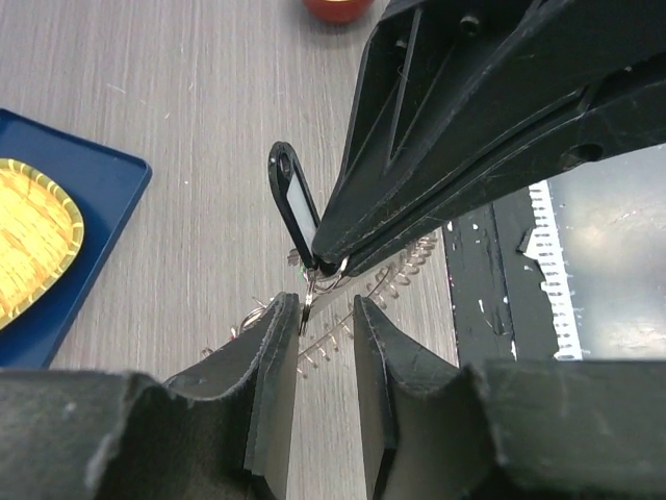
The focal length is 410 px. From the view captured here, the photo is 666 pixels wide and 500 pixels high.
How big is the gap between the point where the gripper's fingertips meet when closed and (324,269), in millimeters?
16

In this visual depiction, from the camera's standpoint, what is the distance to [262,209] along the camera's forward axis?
1.528 feet

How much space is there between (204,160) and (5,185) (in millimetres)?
217

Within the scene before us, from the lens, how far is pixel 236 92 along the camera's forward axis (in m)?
0.509

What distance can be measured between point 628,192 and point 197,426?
56.0 centimetres

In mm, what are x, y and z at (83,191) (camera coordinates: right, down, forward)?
(-292, -71, 473)

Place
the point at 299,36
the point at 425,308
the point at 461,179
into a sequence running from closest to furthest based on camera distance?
the point at 461,179 < the point at 425,308 < the point at 299,36

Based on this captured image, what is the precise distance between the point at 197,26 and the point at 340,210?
52.9cm

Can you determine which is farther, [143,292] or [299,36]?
[299,36]

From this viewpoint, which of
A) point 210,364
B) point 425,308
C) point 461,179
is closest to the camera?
point 210,364

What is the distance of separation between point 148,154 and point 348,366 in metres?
0.339

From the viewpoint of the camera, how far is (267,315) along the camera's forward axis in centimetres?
11.7

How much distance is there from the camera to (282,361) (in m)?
0.094

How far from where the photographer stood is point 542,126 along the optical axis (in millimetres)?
94

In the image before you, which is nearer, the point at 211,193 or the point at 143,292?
the point at 143,292

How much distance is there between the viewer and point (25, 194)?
45.1 centimetres

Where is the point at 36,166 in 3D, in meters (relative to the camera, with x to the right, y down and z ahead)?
(-0.355, -0.103, 0.482)

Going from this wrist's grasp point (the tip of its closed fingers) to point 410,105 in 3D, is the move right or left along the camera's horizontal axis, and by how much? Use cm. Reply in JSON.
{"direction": "right", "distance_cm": 2.5}

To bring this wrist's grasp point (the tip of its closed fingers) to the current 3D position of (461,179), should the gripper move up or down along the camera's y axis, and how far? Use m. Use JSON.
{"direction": "up", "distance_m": 0.037}

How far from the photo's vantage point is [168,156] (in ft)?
1.592

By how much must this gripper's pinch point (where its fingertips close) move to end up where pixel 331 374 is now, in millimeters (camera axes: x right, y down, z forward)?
(1, 106, 267)

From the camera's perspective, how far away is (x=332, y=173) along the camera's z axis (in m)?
0.478

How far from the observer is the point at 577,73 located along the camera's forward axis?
82mm

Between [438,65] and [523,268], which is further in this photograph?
[523,268]

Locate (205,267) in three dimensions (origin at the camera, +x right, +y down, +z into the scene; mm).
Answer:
(-141, 16, 448)

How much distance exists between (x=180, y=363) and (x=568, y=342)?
40.4cm

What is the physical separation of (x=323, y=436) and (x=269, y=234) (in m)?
0.218
